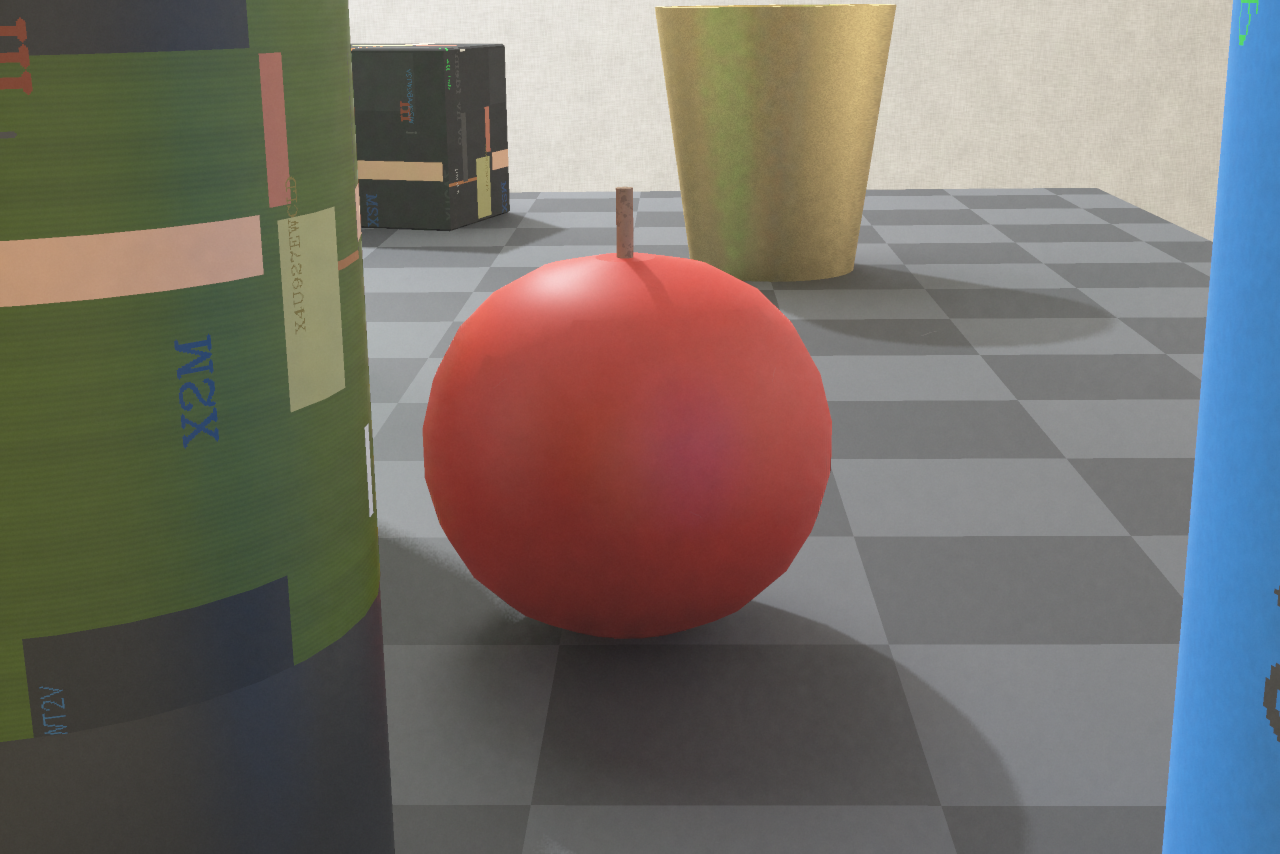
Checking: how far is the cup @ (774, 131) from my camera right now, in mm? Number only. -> 518
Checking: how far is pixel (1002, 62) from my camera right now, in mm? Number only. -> 3206
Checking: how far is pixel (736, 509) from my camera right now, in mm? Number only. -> 218
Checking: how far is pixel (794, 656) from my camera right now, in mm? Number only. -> 235
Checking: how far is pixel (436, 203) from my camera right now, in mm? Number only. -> 659
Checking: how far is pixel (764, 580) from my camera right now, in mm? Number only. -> 231
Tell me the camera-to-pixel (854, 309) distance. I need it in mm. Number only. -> 490
